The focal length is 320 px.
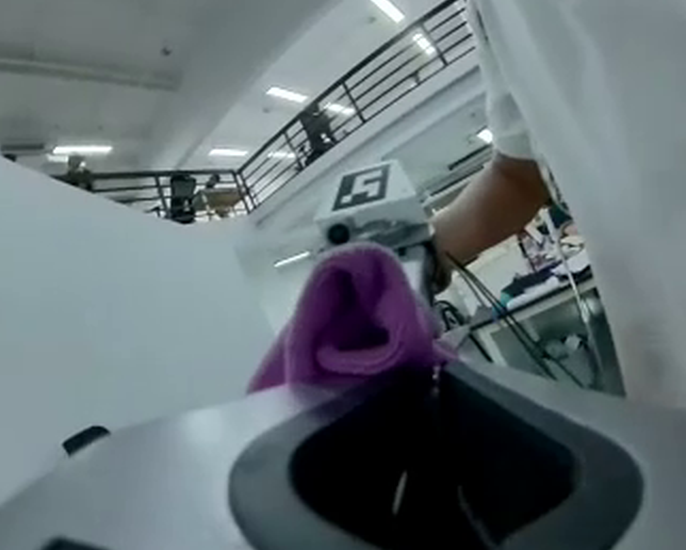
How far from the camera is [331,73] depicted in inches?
241.95

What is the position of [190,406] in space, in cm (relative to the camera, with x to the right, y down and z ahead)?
(-109.0, 94.1, 229.1)

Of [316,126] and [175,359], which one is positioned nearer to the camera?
[175,359]

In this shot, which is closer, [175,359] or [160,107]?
[175,359]

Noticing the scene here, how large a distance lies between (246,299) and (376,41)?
220.33 inches

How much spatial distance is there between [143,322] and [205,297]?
55.4 cm

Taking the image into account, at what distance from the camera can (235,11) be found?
12.882 feet

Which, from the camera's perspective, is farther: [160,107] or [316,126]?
[160,107]

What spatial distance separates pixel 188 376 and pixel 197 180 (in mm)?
3711

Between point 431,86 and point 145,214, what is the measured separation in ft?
9.873

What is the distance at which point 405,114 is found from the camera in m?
3.272

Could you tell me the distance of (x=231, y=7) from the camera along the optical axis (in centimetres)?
386.0

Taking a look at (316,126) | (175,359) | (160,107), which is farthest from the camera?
(160,107)

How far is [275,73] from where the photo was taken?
5.642 m

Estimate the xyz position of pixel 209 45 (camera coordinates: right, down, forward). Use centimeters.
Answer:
(-241.1, -357.2, 445.8)

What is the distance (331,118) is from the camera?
4.620m

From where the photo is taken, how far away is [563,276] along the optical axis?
1.242 meters

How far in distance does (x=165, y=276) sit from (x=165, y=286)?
8.2 centimetres

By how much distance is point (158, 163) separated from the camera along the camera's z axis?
687.9 centimetres

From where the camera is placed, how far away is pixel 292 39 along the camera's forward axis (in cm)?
417.5

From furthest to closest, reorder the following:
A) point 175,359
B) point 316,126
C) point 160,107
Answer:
point 160,107 > point 316,126 > point 175,359

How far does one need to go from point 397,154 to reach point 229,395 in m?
3.234

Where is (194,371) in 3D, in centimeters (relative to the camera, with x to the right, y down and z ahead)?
(-109.6, 72.9, 241.7)
